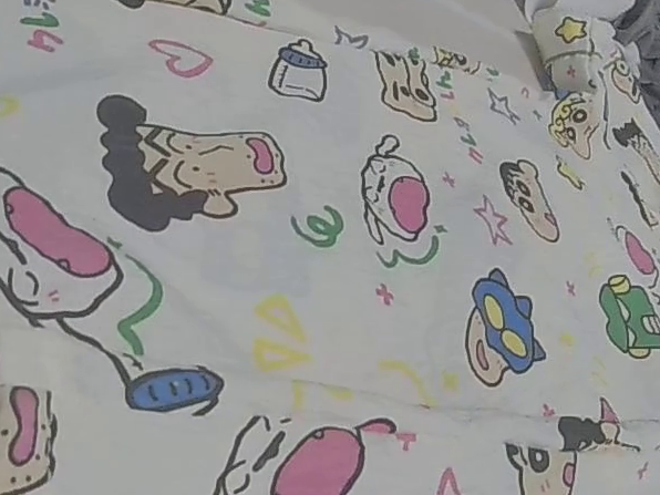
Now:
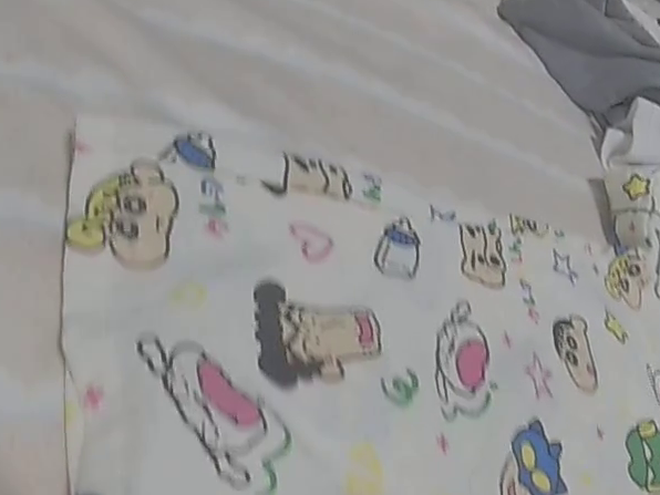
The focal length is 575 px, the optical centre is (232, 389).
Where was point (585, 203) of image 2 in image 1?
[514, 51]
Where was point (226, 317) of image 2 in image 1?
[54, 138]
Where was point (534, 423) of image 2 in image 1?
[495, 273]
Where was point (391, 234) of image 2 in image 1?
[288, 54]
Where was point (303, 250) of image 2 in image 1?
[170, 66]
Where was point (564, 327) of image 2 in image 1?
[511, 170]
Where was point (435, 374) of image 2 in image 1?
[364, 213]
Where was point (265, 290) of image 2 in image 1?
[113, 106]
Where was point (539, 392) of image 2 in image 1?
[496, 239]
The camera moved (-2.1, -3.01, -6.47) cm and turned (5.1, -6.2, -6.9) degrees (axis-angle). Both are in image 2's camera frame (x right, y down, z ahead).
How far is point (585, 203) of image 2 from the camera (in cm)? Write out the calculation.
In image 1: (514, 51)
Lens distortion: too large to triangulate
Depth ≈ 39.8 cm
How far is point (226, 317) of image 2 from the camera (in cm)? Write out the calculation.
In image 1: (54, 138)
Lens distortion: too large to triangulate
Depth ≈ 21.6 cm
